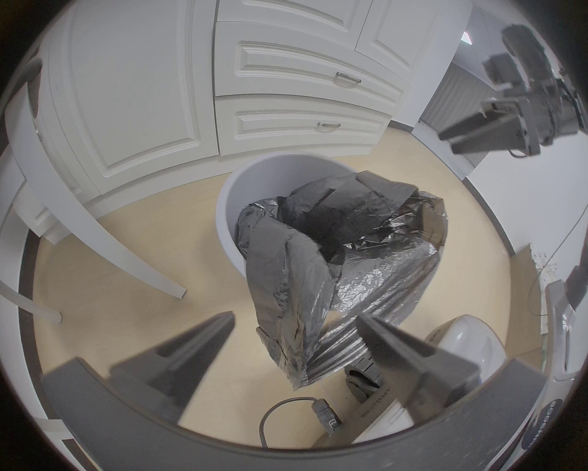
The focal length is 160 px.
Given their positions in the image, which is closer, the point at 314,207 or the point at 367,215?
the point at 367,215

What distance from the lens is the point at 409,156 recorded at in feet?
3.54

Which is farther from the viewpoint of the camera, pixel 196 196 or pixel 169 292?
pixel 196 196

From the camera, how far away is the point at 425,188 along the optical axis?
2.696 ft

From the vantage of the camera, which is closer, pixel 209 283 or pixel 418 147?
pixel 209 283

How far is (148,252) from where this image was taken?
0.33m

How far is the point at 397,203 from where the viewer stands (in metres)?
0.14

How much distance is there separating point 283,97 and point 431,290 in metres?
0.78

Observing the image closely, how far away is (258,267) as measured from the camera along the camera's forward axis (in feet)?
0.40

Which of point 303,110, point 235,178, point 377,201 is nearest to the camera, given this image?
point 377,201

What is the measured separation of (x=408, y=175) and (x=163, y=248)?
1250 millimetres

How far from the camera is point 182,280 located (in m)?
0.32

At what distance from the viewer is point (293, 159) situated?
236mm

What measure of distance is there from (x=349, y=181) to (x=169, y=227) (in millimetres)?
461

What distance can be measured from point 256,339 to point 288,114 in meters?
0.61

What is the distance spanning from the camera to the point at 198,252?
359 millimetres

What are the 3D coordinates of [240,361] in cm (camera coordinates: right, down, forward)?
(-10.8, 25.5, 25.8)

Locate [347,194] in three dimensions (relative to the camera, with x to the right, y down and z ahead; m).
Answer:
(0.061, -0.047, 0.172)

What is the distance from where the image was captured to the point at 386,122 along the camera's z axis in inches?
24.26

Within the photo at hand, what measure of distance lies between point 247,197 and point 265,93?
13.65 inches

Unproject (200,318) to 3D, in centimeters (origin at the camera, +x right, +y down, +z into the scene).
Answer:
(-19.8, 17.7, 28.5)

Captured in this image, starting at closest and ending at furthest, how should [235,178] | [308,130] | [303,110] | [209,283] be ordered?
[235,178], [209,283], [303,110], [308,130]

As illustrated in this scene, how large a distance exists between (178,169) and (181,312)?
0.40 m
